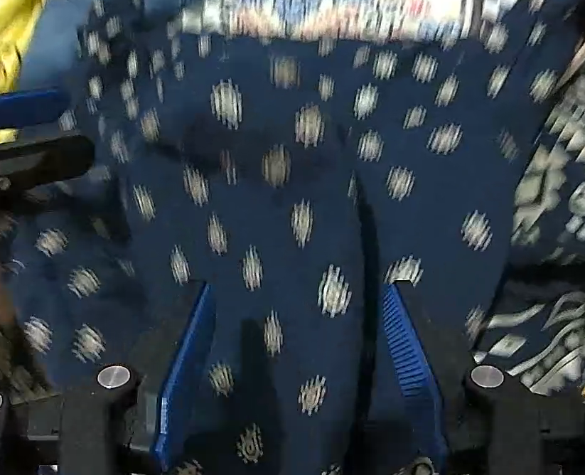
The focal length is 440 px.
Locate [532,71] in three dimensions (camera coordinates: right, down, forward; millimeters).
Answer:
(111, -73, 169)

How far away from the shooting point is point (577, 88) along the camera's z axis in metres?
0.166

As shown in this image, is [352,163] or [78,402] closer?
[78,402]

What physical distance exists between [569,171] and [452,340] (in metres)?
0.118

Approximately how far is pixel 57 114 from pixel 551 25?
25.1cm

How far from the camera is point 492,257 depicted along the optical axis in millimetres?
154

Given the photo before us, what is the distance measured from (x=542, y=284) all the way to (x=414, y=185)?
0.067 m

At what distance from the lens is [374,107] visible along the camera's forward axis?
0.192 meters

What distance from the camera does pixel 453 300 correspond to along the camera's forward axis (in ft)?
0.502

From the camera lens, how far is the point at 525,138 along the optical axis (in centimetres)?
16.6

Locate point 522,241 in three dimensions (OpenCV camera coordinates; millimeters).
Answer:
(89, 3, 154)

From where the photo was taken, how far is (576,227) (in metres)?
0.149

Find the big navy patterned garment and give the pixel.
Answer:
[279,170]

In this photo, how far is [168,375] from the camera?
80 mm

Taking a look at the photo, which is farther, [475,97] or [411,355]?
[475,97]

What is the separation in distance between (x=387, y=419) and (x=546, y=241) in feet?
0.296

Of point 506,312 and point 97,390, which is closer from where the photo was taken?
point 97,390

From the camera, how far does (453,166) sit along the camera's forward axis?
17.1 cm
